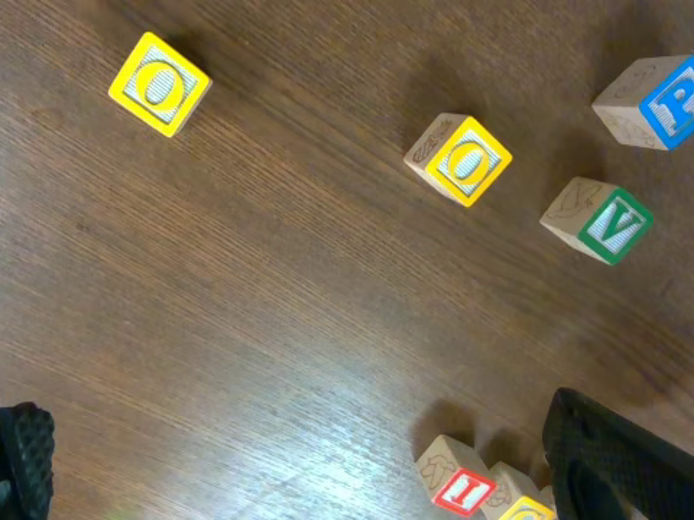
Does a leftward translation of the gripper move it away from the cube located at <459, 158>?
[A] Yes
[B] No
A
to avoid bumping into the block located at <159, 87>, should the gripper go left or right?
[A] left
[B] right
B
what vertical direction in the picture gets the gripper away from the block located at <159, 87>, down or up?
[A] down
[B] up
A
